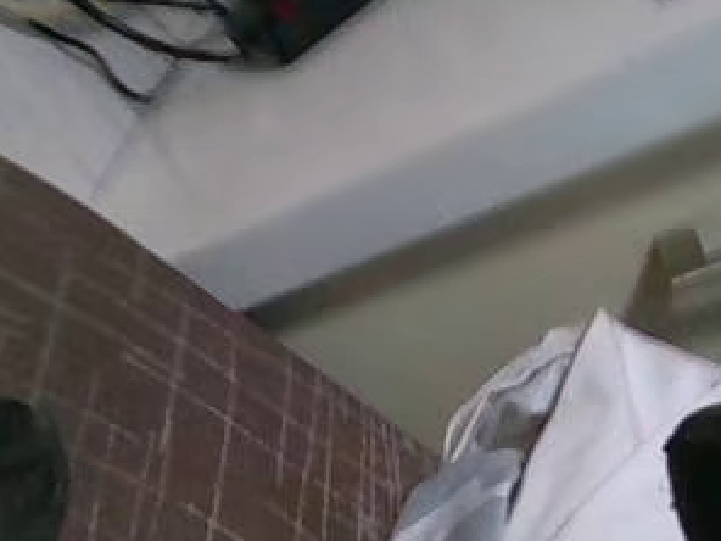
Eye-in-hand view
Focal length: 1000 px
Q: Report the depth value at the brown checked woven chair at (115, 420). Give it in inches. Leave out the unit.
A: 12.5
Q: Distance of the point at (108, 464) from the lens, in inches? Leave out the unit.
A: 12.1
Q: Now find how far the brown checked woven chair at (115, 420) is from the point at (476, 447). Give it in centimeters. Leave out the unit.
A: 11.8
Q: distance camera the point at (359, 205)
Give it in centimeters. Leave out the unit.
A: 37.6
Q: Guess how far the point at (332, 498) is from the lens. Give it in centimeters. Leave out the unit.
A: 35.4
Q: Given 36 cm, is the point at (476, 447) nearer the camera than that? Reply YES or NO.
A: YES
